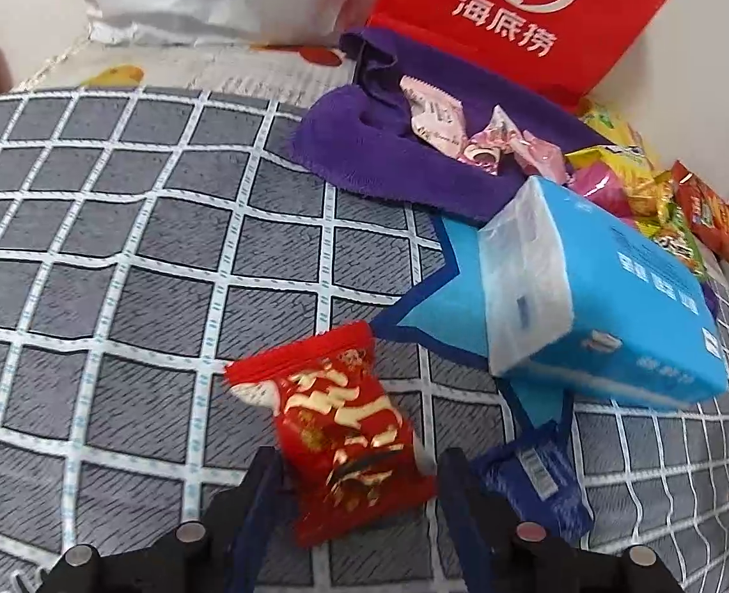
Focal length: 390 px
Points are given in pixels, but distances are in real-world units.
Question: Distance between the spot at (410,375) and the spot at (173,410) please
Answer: Looks like 90 millimetres.

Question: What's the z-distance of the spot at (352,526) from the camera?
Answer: 111 millimetres.

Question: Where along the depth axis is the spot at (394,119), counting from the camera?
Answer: Maybe 244 millimetres.

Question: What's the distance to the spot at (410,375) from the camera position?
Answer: It's roughly 152 millimetres from the lens.

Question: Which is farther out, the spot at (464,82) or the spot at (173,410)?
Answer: It's the spot at (464,82).

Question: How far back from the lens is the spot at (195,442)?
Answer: Maybe 114 millimetres.

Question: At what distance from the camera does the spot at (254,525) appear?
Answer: It's roughly 75 millimetres from the lens.

